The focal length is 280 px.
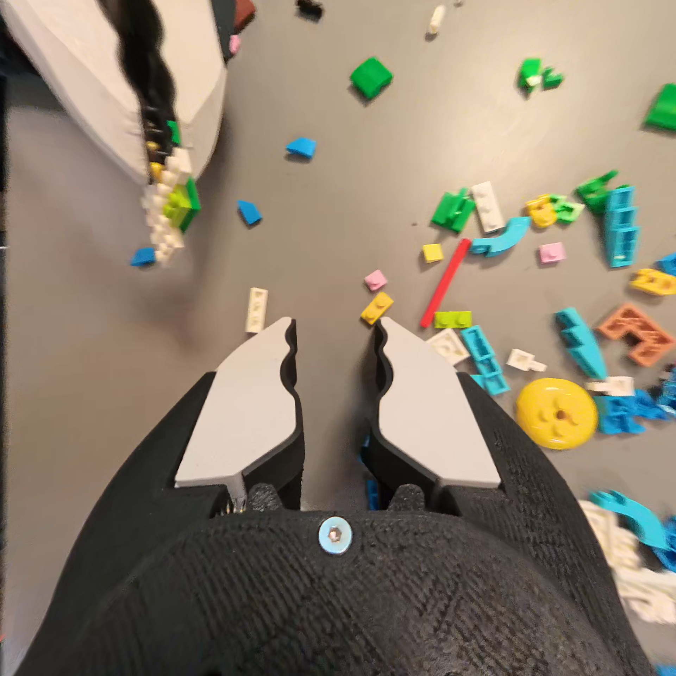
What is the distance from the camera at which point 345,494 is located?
147mm

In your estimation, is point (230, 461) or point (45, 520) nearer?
point (230, 461)

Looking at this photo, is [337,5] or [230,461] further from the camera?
[337,5]

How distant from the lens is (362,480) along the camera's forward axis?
145 mm

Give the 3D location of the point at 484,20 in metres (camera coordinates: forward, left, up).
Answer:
(0.145, -0.075, 0.162)

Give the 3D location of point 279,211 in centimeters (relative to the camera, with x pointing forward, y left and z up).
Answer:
(16.1, 3.3, 7.2)

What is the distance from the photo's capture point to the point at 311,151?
0.154 m

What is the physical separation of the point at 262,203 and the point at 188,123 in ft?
0.193

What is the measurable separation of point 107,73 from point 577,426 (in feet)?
0.720

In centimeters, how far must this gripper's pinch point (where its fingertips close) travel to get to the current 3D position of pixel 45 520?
22.8

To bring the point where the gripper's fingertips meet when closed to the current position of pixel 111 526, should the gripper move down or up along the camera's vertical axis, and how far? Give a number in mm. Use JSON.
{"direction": "down", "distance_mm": 45}

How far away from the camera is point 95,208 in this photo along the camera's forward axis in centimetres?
18.4

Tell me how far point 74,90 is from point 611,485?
252 mm

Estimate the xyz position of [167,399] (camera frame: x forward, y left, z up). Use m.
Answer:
(0.169, 0.101, -0.037)

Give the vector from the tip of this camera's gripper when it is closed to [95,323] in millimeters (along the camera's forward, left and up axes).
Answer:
(37, 155, -1)

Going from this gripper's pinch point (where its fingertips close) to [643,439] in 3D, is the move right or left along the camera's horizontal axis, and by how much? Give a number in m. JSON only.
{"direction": "right", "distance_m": 0.132}

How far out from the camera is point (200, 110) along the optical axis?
0.109 m

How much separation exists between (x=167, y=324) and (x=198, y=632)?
0.537 ft

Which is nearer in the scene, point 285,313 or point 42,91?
point 285,313

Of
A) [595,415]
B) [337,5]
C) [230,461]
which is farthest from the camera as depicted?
[337,5]

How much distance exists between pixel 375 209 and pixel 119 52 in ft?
0.366

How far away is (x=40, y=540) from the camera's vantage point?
0.181 meters

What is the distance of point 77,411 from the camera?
0.180m

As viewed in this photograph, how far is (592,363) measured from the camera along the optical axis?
122mm

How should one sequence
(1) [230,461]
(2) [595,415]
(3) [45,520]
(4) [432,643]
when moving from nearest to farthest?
1. (4) [432,643]
2. (1) [230,461]
3. (2) [595,415]
4. (3) [45,520]

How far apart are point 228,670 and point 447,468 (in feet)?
0.161

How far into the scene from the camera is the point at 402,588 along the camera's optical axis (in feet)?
0.142
